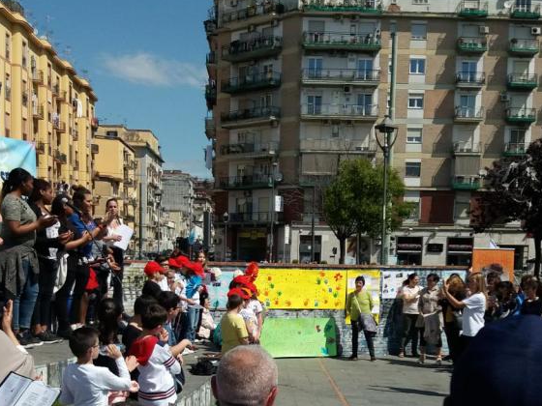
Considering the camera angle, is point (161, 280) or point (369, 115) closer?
point (161, 280)

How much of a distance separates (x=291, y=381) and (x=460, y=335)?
331 centimetres

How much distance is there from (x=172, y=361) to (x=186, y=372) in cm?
481

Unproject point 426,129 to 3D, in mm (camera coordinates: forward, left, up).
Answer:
(55307, -13370, 6351)

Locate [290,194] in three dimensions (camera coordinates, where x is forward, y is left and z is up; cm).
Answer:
(5686, -177, 71)

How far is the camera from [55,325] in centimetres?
1017

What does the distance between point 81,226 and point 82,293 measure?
3.30 feet

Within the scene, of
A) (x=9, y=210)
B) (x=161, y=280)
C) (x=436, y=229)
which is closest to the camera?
(x=9, y=210)

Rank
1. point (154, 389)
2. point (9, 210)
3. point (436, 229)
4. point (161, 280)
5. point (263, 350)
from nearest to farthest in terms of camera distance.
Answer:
point (263, 350) < point (154, 389) < point (9, 210) < point (161, 280) < point (436, 229)

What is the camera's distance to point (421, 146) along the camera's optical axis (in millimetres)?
55362

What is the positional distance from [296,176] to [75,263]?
48.4 metres

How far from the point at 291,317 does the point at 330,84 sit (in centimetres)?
4356

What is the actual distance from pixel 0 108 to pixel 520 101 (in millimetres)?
42508

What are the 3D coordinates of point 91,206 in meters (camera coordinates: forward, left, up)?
(9.80, 2.67, -0.06)

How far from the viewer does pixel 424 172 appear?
55.3 metres

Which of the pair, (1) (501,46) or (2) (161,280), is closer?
(2) (161,280)

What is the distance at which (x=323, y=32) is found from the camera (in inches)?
2215

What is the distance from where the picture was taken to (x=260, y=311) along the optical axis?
12286mm

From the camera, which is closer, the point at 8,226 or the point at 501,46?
the point at 8,226

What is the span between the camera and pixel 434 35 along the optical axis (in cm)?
5527

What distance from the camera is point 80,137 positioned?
248 ft

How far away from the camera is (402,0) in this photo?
5607 cm

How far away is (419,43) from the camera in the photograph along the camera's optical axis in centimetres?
5542
